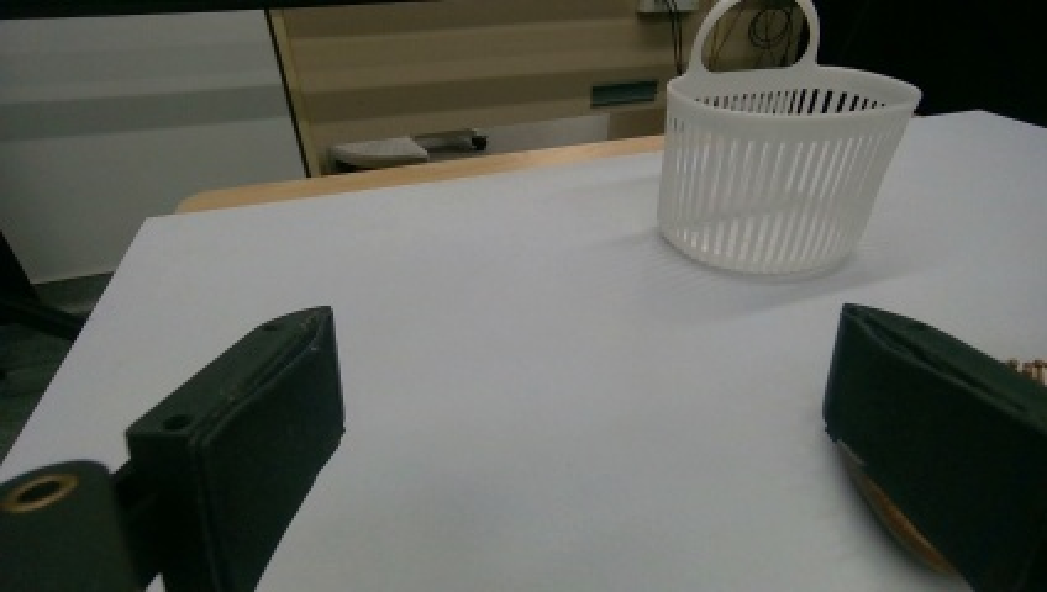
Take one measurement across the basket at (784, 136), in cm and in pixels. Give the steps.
Actual size: about 12.7 cm
Opposite edges: (666, 94), (880, 184)
Size in the image = sqrt((880 - 666)^2 + (184 - 94)^2) = 232 px
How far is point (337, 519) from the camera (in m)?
0.185
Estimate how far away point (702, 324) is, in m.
0.275
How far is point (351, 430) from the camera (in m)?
0.218
